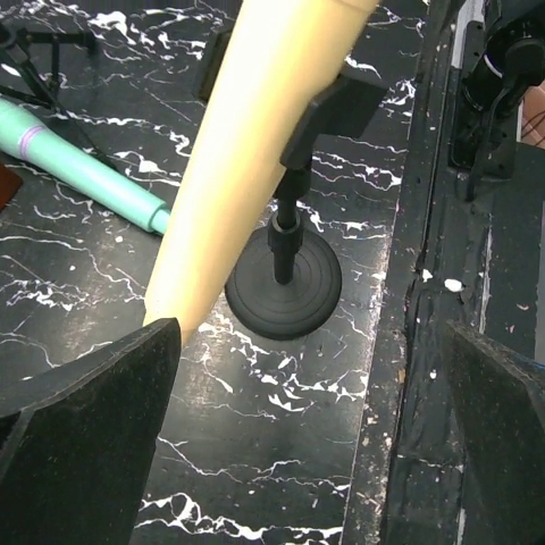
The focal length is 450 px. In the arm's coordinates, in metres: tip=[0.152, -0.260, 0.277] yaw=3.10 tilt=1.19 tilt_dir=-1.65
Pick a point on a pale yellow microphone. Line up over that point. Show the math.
Pale yellow microphone: pixel (290, 45)
Going straight down, the gripper lands at: (286, 386)
Error right in the image ≈ -0.010 m
Error up in the image ≈ 0.070 m
Image right, in the arm's axes = (cos(yaw), sin(yaw)) = (cos(3.10), sin(3.10)) = (-0.999, 0.042)
Image up, in the arm's axes = (-sin(yaw), cos(yaw)) = (-0.042, -0.999)
Move = error right × image right + error up × image up = -0.010 × (-0.999, 0.042) + 0.070 × (-0.042, -0.999) = (0.007, -0.070) m
New position = tip + move = (0.152, -0.260) + (0.007, -0.070) = (0.159, -0.330) m
Distance to move = √(0.007² + (-0.070)²) = 0.070 m
Lined up before moving (within 0.02 m)? 0.070 ≥ 0.02, so no
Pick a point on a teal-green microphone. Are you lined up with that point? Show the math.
Teal-green microphone: pixel (1, 122)
Going straight down, the gripper lands at: (286, 386)
Error right in the image ≈ -0.266 m
Error up in the image ≈ 0.226 m
Image right, in the arm's axes = (cos(yaw), sin(yaw)) = (cos(3.10), sin(3.10)) = (-0.999, 0.042)
Image up, in the arm's axes = (-sin(yaw), cos(yaw)) = (-0.042, -0.999)
Move = error right × image right + error up × image up = -0.266 × (-0.999, 0.042) + 0.226 × (-0.042, -0.999) = (0.256, -0.237) m
New position = tip + move = (0.152, -0.260) + (0.256, -0.237) = (0.408, -0.497) m
Distance to move = √(0.256² + (-0.237)²) = 0.349 m
Lined up (within 0.02 m)? 0.349 ≥ 0.02, so no
